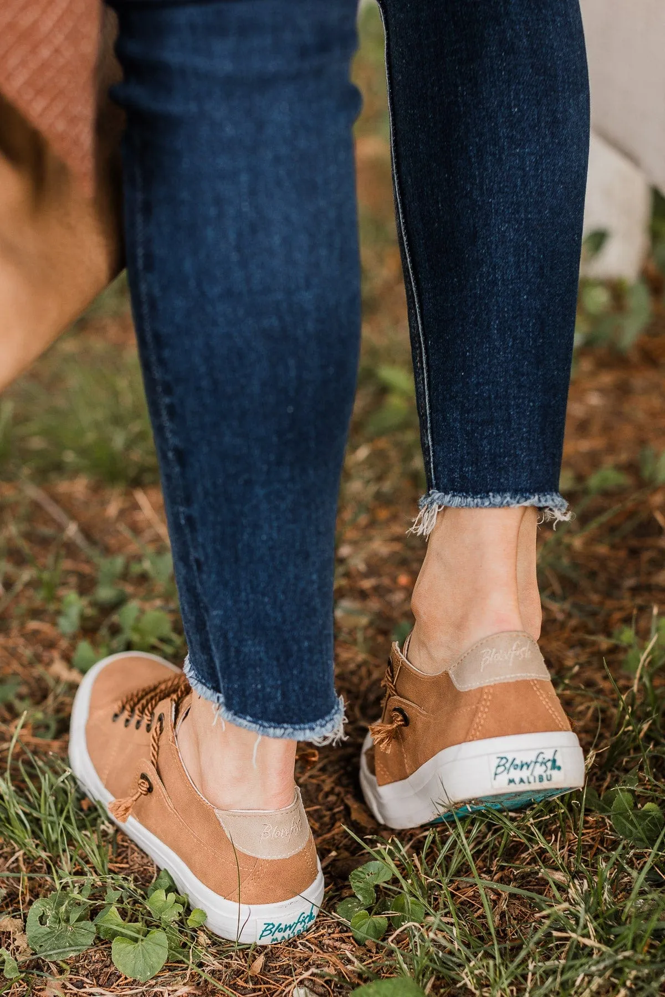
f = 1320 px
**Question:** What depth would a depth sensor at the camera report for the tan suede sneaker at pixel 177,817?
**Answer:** Approximately 89.1cm.

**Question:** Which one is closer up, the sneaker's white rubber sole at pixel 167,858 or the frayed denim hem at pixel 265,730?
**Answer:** That's the frayed denim hem.

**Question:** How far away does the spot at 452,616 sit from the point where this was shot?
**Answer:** Looks like 87.6cm.

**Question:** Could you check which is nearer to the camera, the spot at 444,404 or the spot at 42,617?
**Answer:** Going with the spot at 444,404.

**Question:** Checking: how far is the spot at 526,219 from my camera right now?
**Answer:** 81.3cm.

